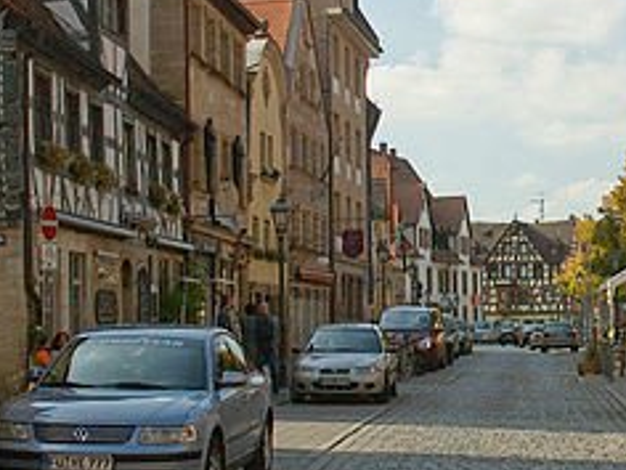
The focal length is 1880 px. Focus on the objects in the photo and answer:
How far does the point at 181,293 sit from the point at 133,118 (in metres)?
3.80

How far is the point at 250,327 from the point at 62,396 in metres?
18.2

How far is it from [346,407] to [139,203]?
9126 mm

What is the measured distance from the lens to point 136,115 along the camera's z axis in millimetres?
40064

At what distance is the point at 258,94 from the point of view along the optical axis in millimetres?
56480

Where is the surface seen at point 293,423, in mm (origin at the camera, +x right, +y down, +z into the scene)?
(-276, 2777, 28036)

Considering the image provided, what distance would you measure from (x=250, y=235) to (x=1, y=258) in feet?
79.1

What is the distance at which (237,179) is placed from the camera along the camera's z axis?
52660 mm

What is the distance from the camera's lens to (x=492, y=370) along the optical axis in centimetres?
5696

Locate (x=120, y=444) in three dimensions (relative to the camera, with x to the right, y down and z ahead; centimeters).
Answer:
(-142, 157, 1439)

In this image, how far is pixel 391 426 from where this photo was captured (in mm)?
27248

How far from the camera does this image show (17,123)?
30.5 metres

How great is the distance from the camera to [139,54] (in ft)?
149

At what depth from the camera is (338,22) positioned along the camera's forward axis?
248ft

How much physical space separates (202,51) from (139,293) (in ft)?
30.8

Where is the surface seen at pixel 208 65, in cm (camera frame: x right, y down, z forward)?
(-262, -430, 4791)

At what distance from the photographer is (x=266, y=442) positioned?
58.6 feet
